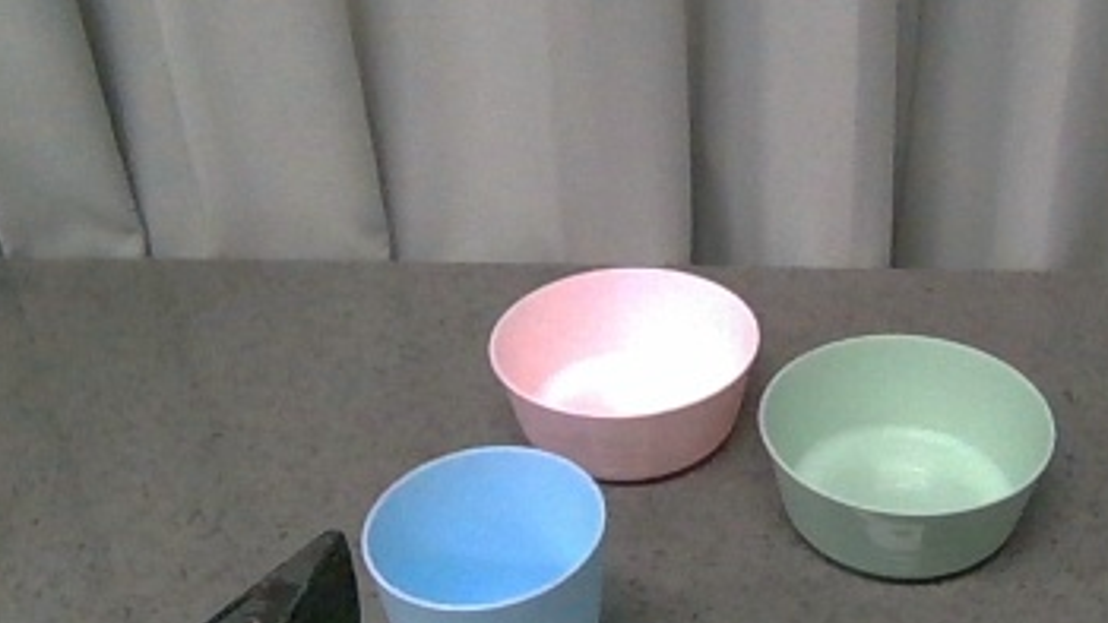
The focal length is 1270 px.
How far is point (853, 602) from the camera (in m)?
0.481
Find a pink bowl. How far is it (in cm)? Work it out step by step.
Pixel: (622, 365)
Endpoints: (498, 374), (745, 374)
Size in the image = 745 − 498 = 247 px
Real size ≈ 11.1 cm
Depth = focal length × real size / size in the image = 1270 × 11.1 / 247 = 57.1 cm
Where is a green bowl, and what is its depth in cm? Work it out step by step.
Pixel: (910, 444)
Endpoints: (774, 456), (1049, 456)
Size in the image = 1049 − 774 = 275 px
Real size ≈ 11.2 cm
Depth = focal length × real size / size in the image = 1270 × 11.2 / 275 = 51.7 cm
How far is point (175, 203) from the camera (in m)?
0.711
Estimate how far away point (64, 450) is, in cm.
56.9
